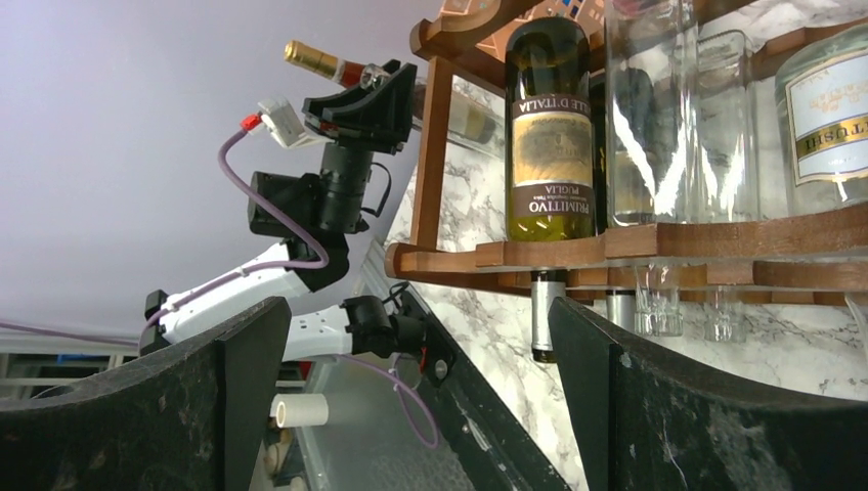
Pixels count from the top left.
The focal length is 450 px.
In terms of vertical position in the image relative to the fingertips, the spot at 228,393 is further down.
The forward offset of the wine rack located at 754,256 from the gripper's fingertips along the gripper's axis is 1.3 inches.
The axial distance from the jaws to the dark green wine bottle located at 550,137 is 8.6 inches.
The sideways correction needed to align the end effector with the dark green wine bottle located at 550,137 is 3.8 inches to the right.
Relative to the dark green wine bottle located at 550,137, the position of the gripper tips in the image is lower.
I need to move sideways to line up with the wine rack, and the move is 5.4 inches to the right.
